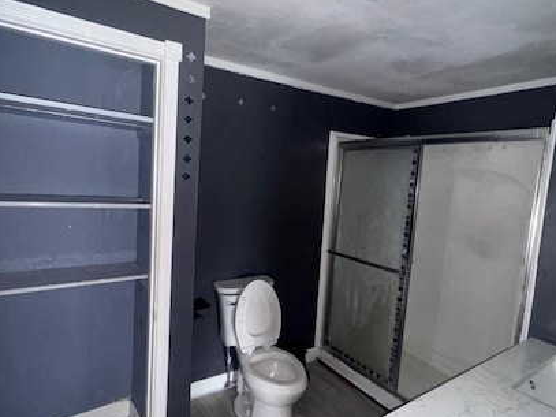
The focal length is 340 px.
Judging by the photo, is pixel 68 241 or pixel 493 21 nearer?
pixel 493 21

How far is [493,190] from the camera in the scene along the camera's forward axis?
8.43ft

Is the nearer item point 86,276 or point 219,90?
point 86,276

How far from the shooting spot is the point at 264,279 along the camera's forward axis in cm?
248

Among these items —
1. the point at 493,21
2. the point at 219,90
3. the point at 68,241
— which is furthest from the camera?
the point at 219,90

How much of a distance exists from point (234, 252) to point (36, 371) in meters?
1.34

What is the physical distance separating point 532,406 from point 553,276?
0.73 meters

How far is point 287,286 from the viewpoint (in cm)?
286

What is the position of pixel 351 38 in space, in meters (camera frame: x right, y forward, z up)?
(0.38, 1.80, 0.88)

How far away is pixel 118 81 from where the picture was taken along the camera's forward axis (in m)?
1.92

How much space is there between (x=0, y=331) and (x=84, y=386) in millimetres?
577

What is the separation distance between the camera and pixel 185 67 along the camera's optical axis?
158 centimetres

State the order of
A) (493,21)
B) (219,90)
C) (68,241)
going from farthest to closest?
(219,90) → (68,241) → (493,21)

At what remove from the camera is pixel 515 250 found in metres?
2.46

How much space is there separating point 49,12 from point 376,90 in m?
2.24

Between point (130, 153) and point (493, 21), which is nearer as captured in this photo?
point (493, 21)

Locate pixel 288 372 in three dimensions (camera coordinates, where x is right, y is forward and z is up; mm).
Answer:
(69, 2156, -1040)

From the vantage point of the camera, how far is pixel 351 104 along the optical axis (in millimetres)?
3030

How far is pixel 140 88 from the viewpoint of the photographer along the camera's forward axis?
1860mm

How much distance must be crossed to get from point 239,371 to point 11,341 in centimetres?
147

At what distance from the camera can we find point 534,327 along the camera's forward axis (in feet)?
5.43

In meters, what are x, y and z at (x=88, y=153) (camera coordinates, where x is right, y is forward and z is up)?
(-1.03, 1.87, 0.29)

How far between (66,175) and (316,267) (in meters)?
2.01
